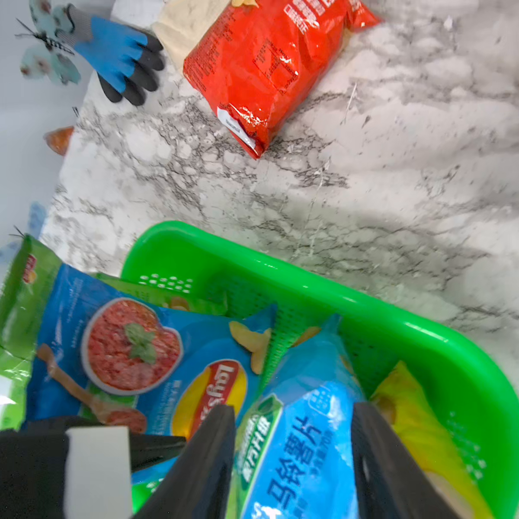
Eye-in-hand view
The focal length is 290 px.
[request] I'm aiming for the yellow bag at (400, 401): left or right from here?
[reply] Right.
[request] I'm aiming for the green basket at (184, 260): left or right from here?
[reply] Left.
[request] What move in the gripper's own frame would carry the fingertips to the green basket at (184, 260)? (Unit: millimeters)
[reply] 123 millimeters left, 68 millimeters down and 243 millimeters forward.
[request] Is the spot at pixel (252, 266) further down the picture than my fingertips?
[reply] Nope.
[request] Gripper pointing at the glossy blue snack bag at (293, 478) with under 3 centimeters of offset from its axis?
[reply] Nope.
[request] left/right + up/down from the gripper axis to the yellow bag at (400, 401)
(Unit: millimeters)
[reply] 93 millimeters right and 118 millimeters down.
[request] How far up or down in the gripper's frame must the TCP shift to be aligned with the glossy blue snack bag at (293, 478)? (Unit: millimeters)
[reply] 52 millimeters down.
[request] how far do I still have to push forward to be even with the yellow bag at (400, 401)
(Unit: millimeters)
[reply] 103 millimeters.
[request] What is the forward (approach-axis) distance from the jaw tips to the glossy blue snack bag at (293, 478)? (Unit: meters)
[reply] 0.012 meters.
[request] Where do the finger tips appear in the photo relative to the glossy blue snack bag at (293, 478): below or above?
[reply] Above.
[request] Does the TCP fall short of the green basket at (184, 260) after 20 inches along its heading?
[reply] Nope.
